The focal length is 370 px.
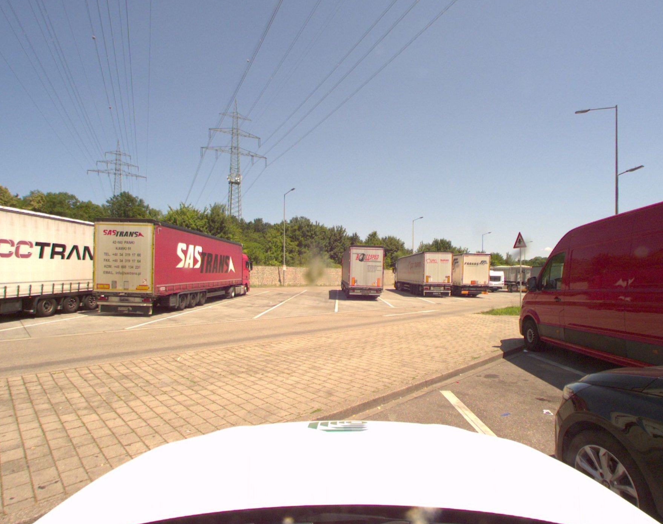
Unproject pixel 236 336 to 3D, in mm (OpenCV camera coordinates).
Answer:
(-2600, 2024, 9915)

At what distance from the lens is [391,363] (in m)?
6.27

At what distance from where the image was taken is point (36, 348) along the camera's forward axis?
8.59 meters

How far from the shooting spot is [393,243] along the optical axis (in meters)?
71.5

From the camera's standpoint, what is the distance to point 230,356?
668cm

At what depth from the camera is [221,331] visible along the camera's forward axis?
37.0 feet

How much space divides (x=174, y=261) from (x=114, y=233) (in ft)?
8.91

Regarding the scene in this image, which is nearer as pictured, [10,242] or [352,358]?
[352,358]

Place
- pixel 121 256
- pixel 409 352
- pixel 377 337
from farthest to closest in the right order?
pixel 121 256 > pixel 377 337 > pixel 409 352

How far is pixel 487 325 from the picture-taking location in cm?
1143

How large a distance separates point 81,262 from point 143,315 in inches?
151

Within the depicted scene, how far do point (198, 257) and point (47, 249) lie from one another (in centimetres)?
660

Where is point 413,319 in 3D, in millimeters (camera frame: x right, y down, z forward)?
(3167, 2213, 14130)

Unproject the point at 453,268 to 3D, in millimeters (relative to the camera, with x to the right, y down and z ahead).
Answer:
(10473, 582, 31509)

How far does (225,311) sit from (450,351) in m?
13.2

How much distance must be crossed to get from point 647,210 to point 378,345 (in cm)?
510

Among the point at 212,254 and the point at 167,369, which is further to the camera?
the point at 212,254

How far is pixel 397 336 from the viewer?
9.19 metres

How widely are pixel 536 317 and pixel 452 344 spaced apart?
5.93 feet

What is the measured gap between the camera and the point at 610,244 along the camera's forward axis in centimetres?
556

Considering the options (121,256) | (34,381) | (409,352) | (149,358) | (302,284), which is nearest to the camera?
(34,381)

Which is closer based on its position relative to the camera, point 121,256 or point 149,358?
point 149,358

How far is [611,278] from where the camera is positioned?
543cm
